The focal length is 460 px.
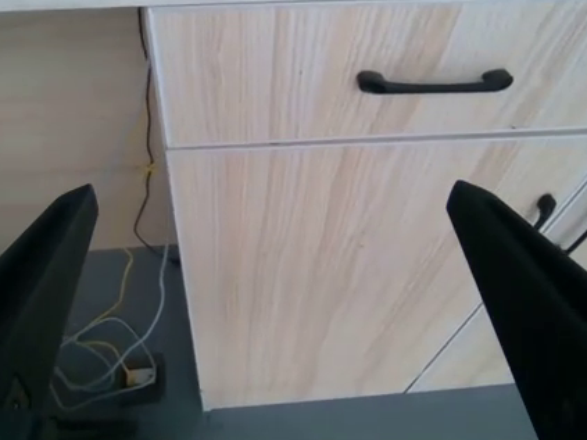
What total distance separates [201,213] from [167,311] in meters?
0.735

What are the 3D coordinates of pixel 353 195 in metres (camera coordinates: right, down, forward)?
(0.064, -0.027, 0.521)

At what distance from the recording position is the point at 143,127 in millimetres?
957

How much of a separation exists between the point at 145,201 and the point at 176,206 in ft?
2.331

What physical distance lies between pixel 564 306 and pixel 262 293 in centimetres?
60.2

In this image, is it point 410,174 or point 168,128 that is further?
point 410,174

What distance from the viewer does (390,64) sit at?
383 millimetres

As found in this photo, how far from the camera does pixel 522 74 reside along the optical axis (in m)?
0.426

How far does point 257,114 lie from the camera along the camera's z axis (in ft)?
1.302

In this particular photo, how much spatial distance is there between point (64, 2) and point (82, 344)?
0.990 metres

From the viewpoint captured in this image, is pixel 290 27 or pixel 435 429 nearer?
pixel 290 27

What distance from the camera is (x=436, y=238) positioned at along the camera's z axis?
0.637 m

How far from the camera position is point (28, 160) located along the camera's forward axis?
97.2cm

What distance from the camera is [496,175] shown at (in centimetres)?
54.4

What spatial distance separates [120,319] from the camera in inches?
44.32

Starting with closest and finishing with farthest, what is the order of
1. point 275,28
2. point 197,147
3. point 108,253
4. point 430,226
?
1. point 275,28
2. point 197,147
3. point 430,226
4. point 108,253

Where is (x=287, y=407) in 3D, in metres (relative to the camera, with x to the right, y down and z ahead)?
(-0.016, 0.433, 1.064)

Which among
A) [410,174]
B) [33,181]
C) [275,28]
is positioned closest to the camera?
[275,28]

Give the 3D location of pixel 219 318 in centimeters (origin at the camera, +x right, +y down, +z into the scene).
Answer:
(-11.7, 15.6, 71.4)

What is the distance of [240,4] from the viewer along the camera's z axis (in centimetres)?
31.2

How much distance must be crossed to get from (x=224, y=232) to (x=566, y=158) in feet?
1.289

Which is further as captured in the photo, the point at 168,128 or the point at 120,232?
the point at 120,232

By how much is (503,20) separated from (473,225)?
32.2cm
